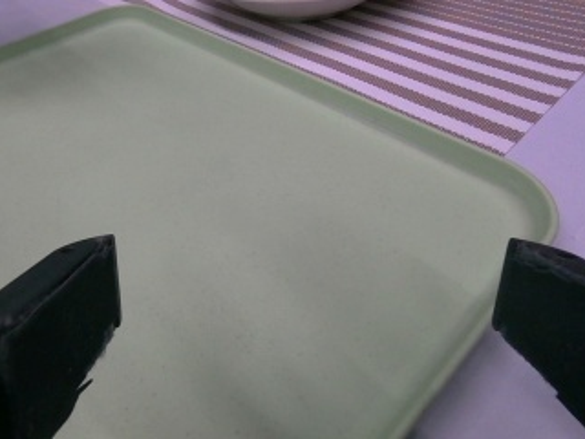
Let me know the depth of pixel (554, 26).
30.0 centimeters
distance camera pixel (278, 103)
24.1 centimeters
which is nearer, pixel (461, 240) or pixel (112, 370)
Pixel (112, 370)
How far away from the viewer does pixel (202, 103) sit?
24.6 centimeters
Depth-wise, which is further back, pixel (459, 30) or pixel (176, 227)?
Pixel (459, 30)
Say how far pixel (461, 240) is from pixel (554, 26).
23.2 centimeters
